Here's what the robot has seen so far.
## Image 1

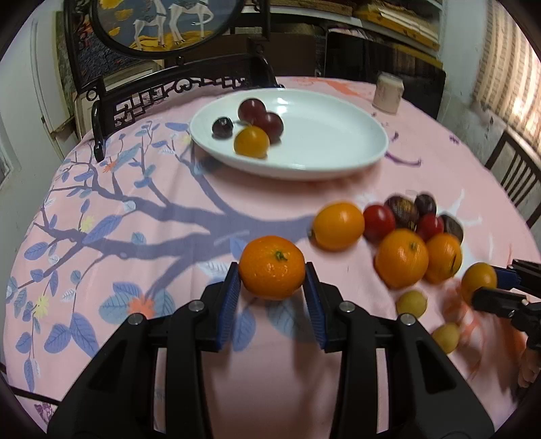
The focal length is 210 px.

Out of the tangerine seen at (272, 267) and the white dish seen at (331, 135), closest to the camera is the tangerine.
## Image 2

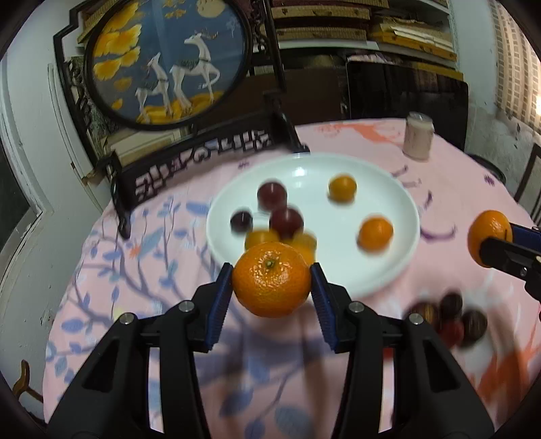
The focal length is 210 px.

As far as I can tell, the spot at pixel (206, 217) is 299 mm from the camera.
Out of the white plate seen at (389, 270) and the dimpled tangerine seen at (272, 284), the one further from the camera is the white plate.
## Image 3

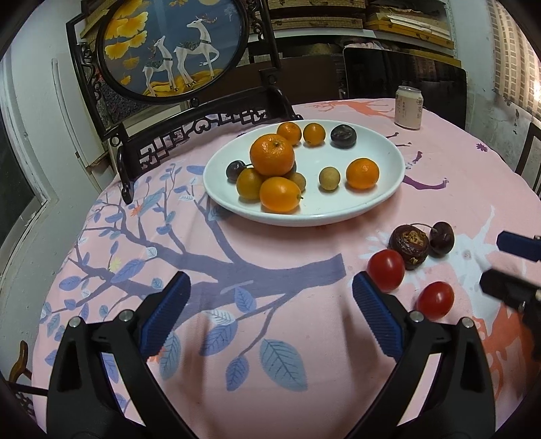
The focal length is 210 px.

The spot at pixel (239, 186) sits 217 mm from the camera.
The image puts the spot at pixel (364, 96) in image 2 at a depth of 872 mm.
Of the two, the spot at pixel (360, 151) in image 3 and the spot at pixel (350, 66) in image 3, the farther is the spot at pixel (350, 66) in image 3.
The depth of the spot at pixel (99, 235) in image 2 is 303 mm.
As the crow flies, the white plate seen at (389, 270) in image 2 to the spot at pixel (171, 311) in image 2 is 173 mm.
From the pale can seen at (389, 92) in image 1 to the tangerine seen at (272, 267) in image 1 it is 463 mm.
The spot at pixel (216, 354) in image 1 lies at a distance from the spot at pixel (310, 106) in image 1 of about 362 mm.
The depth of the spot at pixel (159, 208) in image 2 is 333 mm.
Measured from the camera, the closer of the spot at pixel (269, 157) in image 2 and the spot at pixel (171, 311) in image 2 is the spot at pixel (171, 311) in image 2.
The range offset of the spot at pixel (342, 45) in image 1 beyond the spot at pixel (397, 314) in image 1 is 1910 mm.
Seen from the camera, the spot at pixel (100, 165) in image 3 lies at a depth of 1014 mm.
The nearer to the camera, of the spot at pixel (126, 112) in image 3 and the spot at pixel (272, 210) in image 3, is the spot at pixel (272, 210) in image 3.
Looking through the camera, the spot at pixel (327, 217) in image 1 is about 146 mm away.
